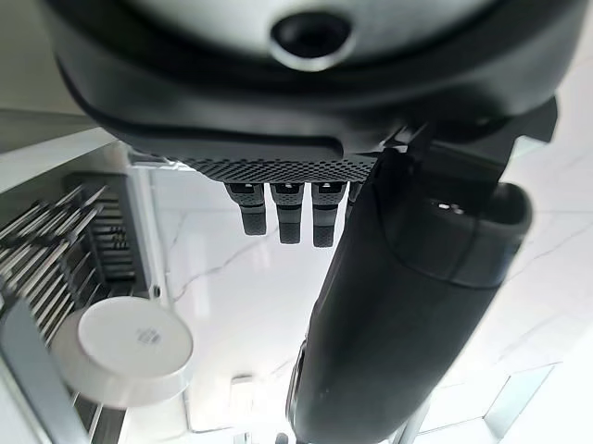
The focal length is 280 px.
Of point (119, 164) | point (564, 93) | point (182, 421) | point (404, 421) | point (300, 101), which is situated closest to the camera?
point (300, 101)

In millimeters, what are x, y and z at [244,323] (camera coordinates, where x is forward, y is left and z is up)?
(782, 183, -247)

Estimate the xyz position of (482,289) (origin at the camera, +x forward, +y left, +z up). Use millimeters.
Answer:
(55, -34, -11)

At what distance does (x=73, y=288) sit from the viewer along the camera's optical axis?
1.220 ft

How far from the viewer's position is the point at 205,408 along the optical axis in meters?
0.898

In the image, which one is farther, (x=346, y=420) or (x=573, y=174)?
(x=573, y=174)

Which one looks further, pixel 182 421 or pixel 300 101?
pixel 182 421

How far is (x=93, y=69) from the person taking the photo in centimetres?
4.7

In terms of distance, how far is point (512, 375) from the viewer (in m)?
1.161

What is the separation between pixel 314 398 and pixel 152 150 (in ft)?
0.243

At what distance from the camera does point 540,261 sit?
2.861 ft

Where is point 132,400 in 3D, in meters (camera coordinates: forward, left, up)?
(0.317, 0.201, -0.188)

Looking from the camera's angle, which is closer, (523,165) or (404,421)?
(404,421)

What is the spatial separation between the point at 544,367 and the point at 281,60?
5.320 feet

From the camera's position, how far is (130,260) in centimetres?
44.8

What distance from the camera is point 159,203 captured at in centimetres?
57.1

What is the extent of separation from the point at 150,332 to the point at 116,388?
0.085 m

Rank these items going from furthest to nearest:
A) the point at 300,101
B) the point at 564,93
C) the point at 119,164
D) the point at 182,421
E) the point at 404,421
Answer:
the point at 182,421 → the point at 564,93 → the point at 119,164 → the point at 404,421 → the point at 300,101

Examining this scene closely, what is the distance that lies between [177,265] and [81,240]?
252mm

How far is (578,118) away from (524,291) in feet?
1.771

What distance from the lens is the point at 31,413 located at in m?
0.174

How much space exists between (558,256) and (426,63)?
1.137m

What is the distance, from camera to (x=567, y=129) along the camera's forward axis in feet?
2.216
